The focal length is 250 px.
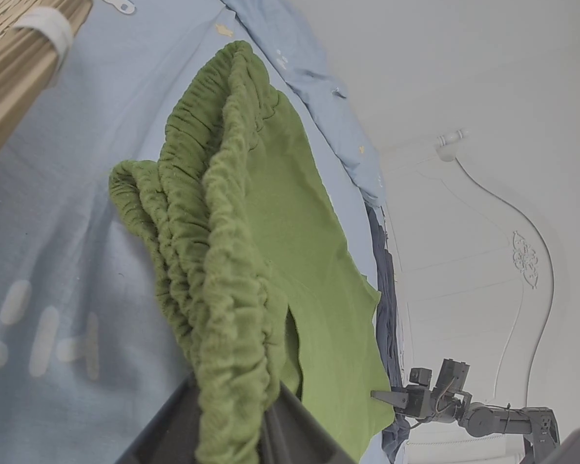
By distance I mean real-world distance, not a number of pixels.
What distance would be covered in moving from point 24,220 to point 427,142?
61.69 inches

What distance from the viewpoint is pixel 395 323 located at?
29.44 inches

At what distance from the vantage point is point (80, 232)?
8.3 centimetres

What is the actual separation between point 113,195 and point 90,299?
4.7cm

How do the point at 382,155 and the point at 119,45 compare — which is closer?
the point at 119,45

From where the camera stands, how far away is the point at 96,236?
0.09 m

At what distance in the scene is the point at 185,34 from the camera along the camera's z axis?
0.656ft

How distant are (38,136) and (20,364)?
3.73 inches

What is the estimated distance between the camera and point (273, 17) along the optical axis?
0.41m

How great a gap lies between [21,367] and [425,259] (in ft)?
3.94

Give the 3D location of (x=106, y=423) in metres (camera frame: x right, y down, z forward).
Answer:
(-0.070, 0.080, 0.069)

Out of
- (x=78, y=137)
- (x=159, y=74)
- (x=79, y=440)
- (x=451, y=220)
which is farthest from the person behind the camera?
(x=451, y=220)

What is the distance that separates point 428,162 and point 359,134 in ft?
2.34

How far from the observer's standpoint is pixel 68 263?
0.07 metres

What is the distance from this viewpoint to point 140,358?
9.3cm

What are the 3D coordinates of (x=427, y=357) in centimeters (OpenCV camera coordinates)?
(53.6, 45.8, 86.3)

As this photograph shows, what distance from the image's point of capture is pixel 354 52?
1.33 m

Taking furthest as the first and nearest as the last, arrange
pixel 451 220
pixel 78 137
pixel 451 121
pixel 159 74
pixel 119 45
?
pixel 451 121 → pixel 451 220 → pixel 159 74 → pixel 119 45 → pixel 78 137

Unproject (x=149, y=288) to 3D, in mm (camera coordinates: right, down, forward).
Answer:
(-68, 28, 109)

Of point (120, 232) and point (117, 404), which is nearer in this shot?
point (117, 404)

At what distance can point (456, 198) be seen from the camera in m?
1.08

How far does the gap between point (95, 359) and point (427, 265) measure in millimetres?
1161

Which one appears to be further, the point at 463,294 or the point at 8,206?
the point at 463,294
